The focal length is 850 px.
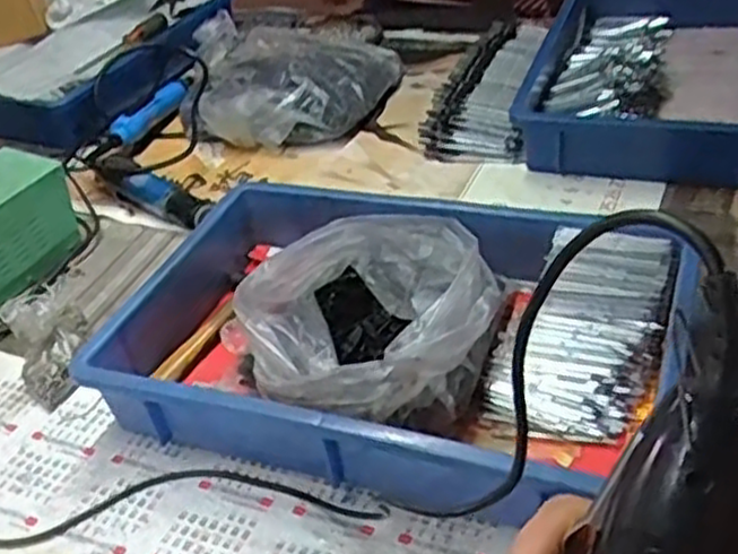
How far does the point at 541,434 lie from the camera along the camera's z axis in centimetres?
62.3

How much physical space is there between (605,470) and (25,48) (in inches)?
35.24

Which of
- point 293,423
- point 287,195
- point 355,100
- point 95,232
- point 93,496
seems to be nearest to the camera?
point 293,423

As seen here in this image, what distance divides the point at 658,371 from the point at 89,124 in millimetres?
734

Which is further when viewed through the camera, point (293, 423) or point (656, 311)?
point (656, 311)

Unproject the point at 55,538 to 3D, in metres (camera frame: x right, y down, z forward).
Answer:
(-0.228, 0.190, 0.611)

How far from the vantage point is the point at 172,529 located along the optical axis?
609mm

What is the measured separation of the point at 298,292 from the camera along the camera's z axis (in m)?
0.688

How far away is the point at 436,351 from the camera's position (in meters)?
0.590

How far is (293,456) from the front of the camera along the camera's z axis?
24.21 inches

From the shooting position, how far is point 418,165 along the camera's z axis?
0.967 meters

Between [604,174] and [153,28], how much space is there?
2.124 feet

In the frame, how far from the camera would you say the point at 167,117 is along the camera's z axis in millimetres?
1085

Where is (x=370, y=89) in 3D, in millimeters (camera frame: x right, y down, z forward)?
(1, -233, 1058)

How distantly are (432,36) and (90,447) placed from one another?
0.813m

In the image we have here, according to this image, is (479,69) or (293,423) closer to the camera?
(293,423)

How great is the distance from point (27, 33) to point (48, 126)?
0.205 metres

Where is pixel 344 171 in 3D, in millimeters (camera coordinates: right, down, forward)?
(-29, -122, 978)

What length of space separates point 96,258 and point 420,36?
615 mm

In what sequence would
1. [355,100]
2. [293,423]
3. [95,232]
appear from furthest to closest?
[355,100], [95,232], [293,423]

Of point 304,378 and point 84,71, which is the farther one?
point 84,71

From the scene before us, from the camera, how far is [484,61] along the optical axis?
1.062 metres

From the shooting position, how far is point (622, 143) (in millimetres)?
884
